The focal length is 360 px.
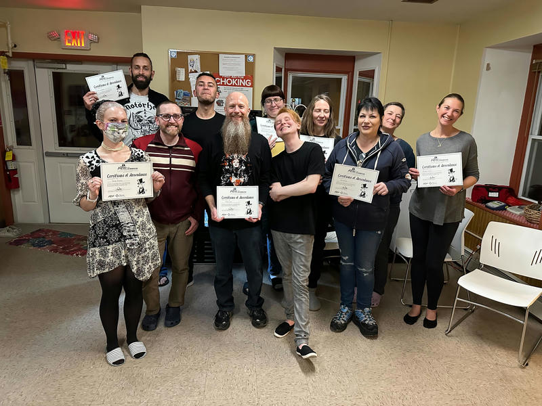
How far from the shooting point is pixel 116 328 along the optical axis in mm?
2232

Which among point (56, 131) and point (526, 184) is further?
point (56, 131)

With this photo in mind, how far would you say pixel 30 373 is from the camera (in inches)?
81.1

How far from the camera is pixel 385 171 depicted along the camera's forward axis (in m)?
2.27

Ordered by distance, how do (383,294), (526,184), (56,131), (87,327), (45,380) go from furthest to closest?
1. (56,131)
2. (526,184)
3. (383,294)
4. (87,327)
5. (45,380)

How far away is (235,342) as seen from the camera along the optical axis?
2395 mm

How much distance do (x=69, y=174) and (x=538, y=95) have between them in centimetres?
538

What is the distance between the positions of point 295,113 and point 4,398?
2.18 m

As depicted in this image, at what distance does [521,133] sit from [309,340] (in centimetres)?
307

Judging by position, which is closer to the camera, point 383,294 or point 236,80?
point 383,294

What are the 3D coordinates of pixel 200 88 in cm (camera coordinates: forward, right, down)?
(252, -49, -79)

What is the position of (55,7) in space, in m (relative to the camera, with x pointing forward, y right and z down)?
(4.02, -2.37, -2.16)

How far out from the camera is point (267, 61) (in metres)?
4.08

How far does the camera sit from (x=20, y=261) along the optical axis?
3588mm

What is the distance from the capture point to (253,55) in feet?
13.2

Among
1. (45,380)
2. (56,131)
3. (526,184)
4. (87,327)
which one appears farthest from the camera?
(56,131)

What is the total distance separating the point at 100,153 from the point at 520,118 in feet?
12.8

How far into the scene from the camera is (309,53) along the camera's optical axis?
4355 mm

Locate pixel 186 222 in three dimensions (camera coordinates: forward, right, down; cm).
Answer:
(239, -55, 13)

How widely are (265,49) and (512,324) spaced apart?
3468 mm

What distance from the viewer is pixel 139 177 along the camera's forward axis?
1.93 metres

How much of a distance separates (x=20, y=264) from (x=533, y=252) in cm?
431

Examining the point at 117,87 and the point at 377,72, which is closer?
the point at 117,87
